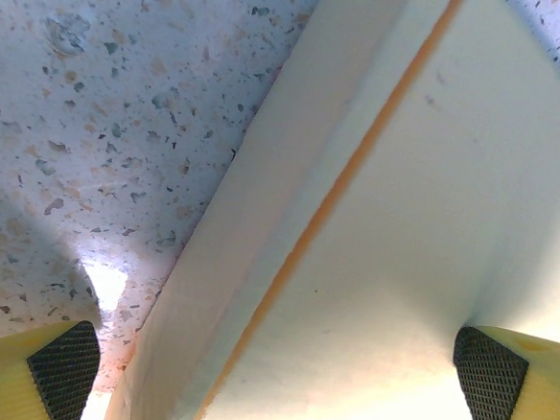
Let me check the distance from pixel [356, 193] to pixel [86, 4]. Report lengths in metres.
0.063 m.
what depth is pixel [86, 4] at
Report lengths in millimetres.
70 mm.
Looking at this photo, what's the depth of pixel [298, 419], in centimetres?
7.7 cm.
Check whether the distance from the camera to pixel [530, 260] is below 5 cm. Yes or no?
No.
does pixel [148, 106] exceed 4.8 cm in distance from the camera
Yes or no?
Yes.
